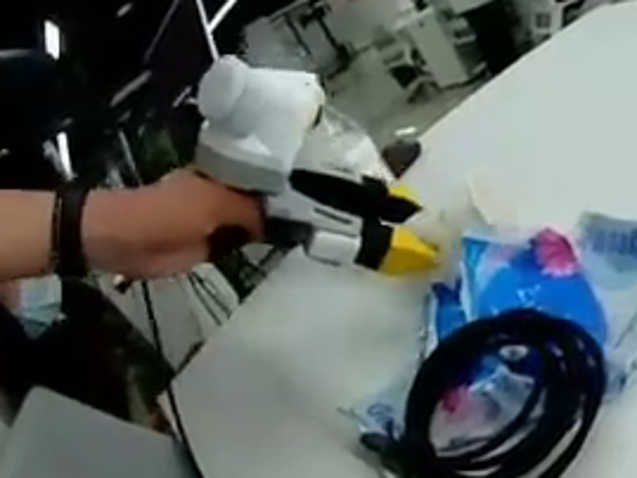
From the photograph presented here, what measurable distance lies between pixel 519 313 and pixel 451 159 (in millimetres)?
389

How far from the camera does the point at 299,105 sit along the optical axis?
29.7 centimetres

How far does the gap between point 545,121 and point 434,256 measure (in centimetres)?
31.4

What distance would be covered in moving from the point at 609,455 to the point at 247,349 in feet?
1.300

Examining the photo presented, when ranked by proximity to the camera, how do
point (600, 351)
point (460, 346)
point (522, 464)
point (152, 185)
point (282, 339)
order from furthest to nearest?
point (282, 339), point (152, 185), point (460, 346), point (600, 351), point (522, 464)

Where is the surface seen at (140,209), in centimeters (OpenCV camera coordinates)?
(-11.9, -2.2, 31.6)

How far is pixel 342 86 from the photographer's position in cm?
473.2

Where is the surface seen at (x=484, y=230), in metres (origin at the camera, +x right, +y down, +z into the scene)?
(0.108, -0.006, 0.315)

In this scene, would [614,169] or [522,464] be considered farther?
[614,169]

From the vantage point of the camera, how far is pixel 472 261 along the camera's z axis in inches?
12.16

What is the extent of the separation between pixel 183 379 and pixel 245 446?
221mm

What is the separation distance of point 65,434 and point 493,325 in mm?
351

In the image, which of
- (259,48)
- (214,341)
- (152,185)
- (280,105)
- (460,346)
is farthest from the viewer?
(259,48)

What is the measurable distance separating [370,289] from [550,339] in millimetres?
238

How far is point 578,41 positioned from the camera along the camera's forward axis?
2.573ft

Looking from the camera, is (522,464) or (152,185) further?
(152,185)

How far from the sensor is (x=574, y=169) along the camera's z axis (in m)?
0.407

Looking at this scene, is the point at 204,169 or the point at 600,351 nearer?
the point at 600,351

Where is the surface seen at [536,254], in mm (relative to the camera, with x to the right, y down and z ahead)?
(137, 8, 296)

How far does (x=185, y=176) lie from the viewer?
1.054 feet

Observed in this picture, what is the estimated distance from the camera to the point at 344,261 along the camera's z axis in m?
0.331

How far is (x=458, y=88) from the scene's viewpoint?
3.974 metres

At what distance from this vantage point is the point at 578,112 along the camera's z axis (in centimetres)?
50.9
